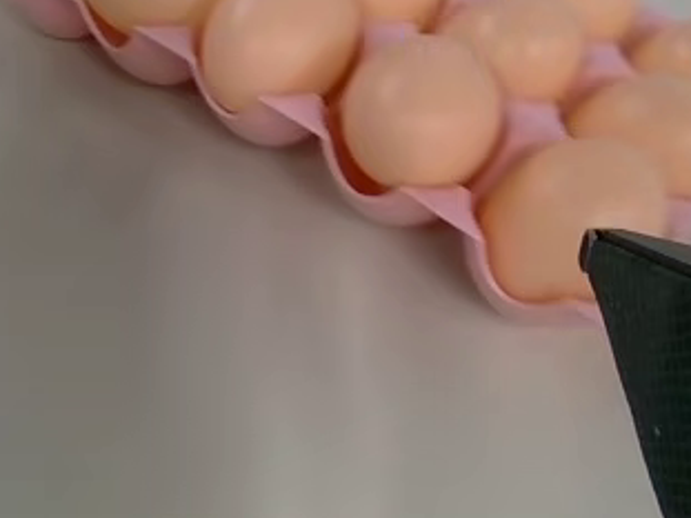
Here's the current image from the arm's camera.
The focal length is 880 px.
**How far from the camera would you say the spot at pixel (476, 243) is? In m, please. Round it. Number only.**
0.22

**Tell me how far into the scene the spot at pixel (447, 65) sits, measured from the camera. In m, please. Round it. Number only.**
0.22

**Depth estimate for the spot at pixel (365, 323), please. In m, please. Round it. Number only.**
0.24

